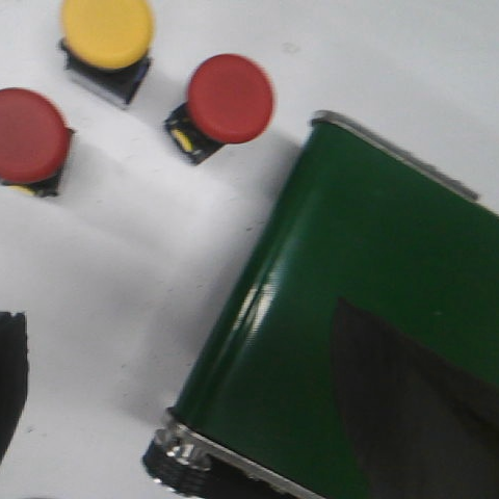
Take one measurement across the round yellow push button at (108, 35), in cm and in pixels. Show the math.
Real size: about 3.5 cm
Endpoints: (64, 35), (151, 35)
Apparent size = 151 - 64 = 87 px
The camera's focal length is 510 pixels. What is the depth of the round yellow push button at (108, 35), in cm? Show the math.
Depth = focal length * real size / apparent size = 510 * 3.5 / 87 = 20.5 cm
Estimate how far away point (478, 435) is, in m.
0.068
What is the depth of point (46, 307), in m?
0.276
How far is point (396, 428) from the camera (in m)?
0.087
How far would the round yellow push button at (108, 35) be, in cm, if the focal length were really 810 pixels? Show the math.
Depth = focal length * real size / apparent size = 810 * 3.5 / 87 = 32.6 cm
